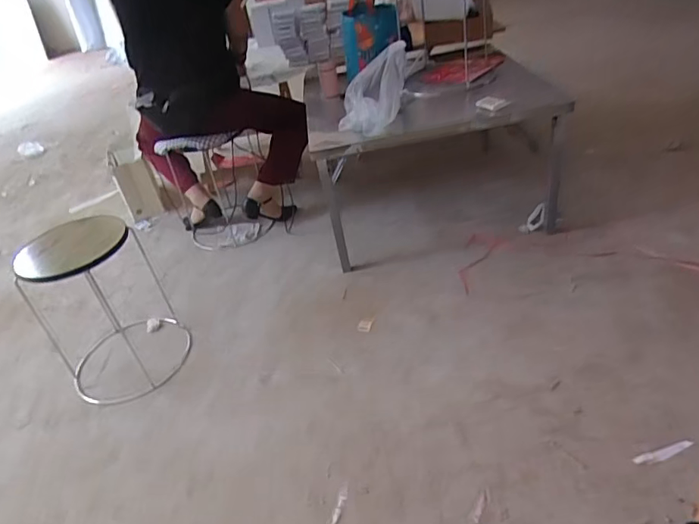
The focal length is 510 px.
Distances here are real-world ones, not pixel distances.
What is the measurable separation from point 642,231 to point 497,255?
1.459 feet

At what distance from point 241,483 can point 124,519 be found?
239 millimetres

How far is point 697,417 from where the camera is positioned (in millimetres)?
1065

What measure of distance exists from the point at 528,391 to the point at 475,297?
34.3 cm

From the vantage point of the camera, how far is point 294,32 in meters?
1.852

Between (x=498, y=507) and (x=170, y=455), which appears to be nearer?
(x=498, y=507)

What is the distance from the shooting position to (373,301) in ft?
4.831

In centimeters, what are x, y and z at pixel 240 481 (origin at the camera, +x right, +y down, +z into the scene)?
(-24.0, 48.3, 113.0)

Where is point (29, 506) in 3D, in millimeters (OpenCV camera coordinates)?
(-690, 528, 1109)

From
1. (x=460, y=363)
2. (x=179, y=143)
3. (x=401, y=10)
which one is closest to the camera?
(x=460, y=363)

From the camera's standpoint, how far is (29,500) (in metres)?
1.146

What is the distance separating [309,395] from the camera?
1.266 metres

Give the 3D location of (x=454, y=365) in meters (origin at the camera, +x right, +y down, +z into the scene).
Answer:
(0.252, 0.250, 1.244)

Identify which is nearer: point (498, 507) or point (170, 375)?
point (498, 507)

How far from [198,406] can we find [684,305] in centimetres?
124.6

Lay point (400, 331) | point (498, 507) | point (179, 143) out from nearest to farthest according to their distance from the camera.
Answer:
1. point (498, 507)
2. point (400, 331)
3. point (179, 143)

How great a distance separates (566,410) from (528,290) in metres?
0.416

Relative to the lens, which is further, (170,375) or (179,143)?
(179,143)

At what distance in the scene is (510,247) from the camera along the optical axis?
1612 mm

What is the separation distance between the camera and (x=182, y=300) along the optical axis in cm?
152.7

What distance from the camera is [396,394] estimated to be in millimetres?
1224

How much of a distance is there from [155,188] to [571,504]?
1750 millimetres

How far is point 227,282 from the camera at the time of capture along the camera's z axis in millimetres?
1593
